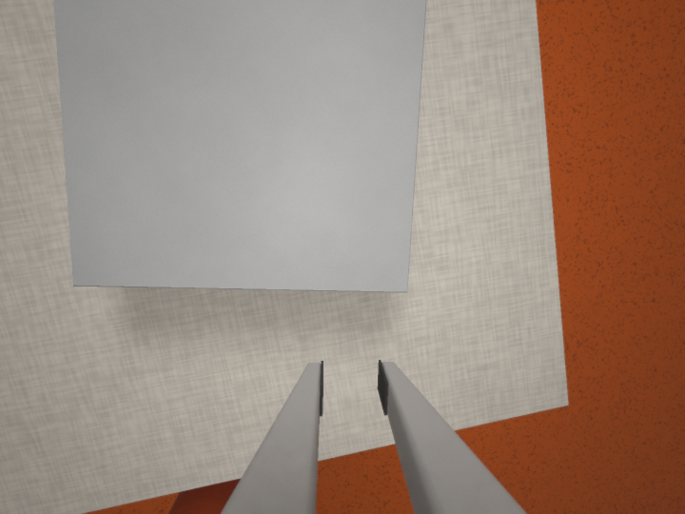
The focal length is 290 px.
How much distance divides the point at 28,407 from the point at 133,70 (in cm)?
25.6

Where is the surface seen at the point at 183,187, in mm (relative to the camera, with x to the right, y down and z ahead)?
(-92, -40, 169)

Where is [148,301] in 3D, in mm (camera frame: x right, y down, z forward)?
(-145, 33, 220)

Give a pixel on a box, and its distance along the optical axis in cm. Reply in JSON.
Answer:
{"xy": [241, 142], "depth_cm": 16.9}

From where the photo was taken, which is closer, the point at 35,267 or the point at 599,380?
the point at 35,267

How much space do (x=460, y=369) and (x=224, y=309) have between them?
0.199 meters

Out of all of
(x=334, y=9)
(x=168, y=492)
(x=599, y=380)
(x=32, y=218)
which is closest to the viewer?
(x=334, y=9)

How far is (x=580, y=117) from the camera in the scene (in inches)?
44.74

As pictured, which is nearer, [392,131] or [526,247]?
[392,131]

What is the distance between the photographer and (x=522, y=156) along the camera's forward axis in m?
0.229

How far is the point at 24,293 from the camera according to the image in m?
0.212

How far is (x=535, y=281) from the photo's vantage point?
24.2cm

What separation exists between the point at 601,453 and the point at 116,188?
6.471 ft

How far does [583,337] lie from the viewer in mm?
1250

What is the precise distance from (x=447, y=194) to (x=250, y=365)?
0.204 metres

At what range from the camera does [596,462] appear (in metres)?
1.330

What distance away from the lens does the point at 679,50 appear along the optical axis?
1.135 meters

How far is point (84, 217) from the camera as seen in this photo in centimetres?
16.7
